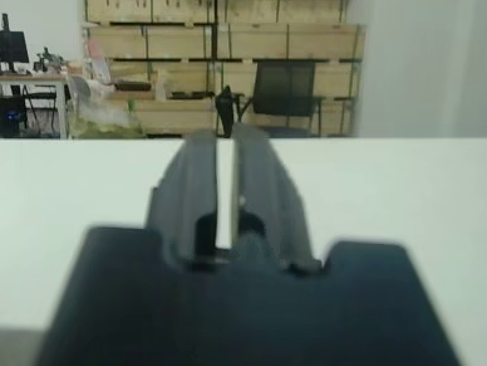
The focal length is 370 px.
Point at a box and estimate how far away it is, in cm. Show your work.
Pixel: (172, 5)
Opposite edges: (152, 6), (208, 6)
Span in the image = 208 - 152 = 56 px
Actual span ≈ 41.4 cm
Depth = focal length · actual span / span in the image = 370 · 41.4 / 56 = 273.5 cm
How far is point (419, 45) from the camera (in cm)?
238.8
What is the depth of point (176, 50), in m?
2.784
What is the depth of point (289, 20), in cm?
275.3
